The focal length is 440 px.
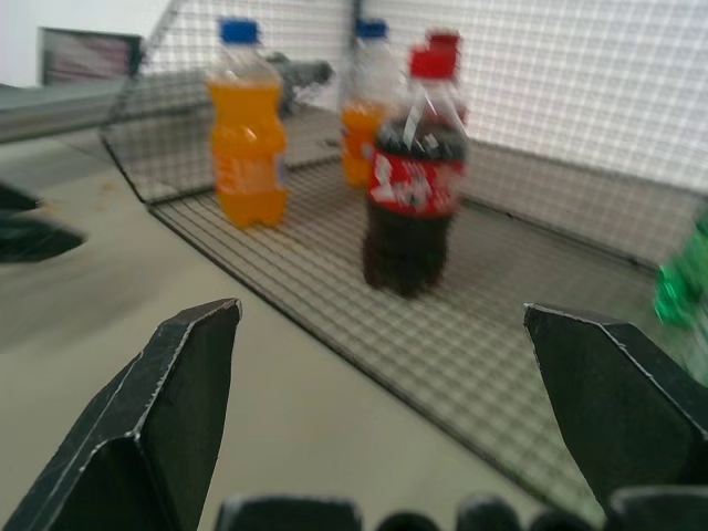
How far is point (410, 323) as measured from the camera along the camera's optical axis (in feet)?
0.93

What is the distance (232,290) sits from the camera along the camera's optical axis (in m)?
0.30

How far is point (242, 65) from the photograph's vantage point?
0.32 meters

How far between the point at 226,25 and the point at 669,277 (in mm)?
349

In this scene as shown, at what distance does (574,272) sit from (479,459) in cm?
20.6

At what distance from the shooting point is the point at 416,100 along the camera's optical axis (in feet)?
0.85

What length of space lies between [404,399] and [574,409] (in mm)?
152

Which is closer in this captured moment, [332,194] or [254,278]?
[254,278]

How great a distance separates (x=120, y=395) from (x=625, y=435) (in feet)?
0.26

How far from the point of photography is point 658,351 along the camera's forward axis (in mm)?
71

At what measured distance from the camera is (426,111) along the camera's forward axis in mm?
260

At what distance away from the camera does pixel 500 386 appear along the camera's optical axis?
242 millimetres

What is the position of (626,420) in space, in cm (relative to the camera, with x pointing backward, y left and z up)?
(-7.0, -4.4, -2.5)

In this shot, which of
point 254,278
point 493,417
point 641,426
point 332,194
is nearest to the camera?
point 641,426

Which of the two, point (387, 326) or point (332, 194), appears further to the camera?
point (332, 194)

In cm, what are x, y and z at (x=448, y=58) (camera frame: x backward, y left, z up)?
(-25.5, -5.7, 12.1)

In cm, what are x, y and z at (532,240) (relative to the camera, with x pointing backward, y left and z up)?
(-38.8, -16.1, 2.1)

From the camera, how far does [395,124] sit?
0.868ft

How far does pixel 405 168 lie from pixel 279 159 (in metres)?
0.14

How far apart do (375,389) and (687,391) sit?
18.1cm

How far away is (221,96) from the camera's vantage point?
1.062 ft

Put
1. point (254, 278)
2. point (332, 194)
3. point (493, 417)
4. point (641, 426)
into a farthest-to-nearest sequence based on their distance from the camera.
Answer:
1. point (332, 194)
2. point (254, 278)
3. point (493, 417)
4. point (641, 426)

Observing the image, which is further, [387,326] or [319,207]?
[319,207]
